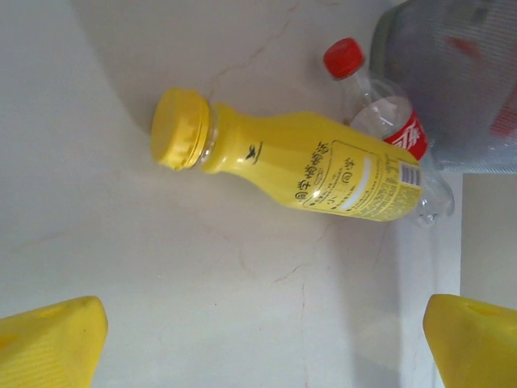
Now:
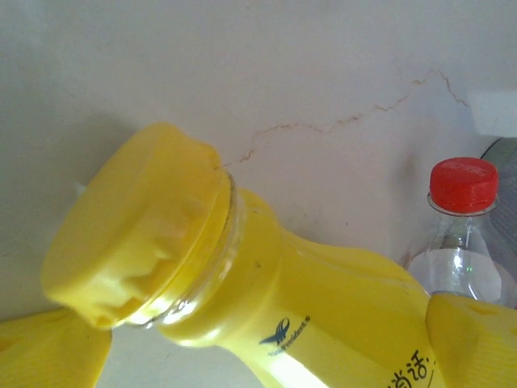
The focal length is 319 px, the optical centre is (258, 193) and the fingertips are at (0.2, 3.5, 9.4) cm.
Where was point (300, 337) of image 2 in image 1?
[261, 151]
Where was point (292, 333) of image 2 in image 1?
[257, 150]
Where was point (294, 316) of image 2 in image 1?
[255, 142]
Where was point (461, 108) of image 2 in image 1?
[334, 8]
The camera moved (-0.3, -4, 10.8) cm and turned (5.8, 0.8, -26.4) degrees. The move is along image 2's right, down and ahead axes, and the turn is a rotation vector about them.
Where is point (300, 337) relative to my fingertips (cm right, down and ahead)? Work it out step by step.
In image 1: (261, 151)
Lens distortion: small
Corrected for the turn = (261, 151) rotated by (-5.8, -0.8, 26.4) degrees = (268, 187)
Parallax in y = 187 - 337 = -150 px
Pixels from centre = 187 - 193 = -6 px
Depth = (focal length × move down - pixels from centre × move ahead) / parallax = (319 × (-4) - (-6) × 10.8) / (-150) = (-1276 - (-64.8)) / (-150) = -1211.2 / (-150) = 8.1 cm
Right of the camera = (x - centre x) × depth / focal length = (300 - 258) × 8.1 / 319 = 1.1 cm
Down from the camera = (y - centre y) × depth / focal length = (337 - 193) × 8.1 / 319 = 3.7 cm
Offset = (right, down, depth) - fingertips = (1.1, 3.7, 8.1) - (0.2, 3.5, 9.4) = (0.9, 0.2, -1.3) cm
Between the fingers? yes
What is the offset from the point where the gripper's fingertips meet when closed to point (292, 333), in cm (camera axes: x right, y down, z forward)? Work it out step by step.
In image 1: (257, 150)
Lens distortion: small
Corrected for the turn = (257, 150) rotated by (-5.8, -0.8, 26.4) degrees = (265, 184)
Parallax in y = 184 - 333 = -149 px
Pixels from centre = 184 - 193 = -9 px
Depth = (focal length × move down - pixels from centre × move ahead) / parallax = (319 × (-4) - (-9) × 10.8) / (-149) = (-1276 - (-97.2)) / (-149) = -1178.8 / (-149) = 7.9 cm
Right of the camera = (x - centre x) × depth / focal length = (292 - 258) × 7.9 / 319 = 0.8 cm
Down from the camera = (y - centre y) × depth / focal length = (333 - 193) × 7.9 / 319 = 3.5 cm
Offset = (right, down, depth) - fingertips = (0.8, 3.5, 7.9) - (0.2, 3.5, 9.4) = (0.6, 0.0, -1.5) cm
Between the fingers? yes
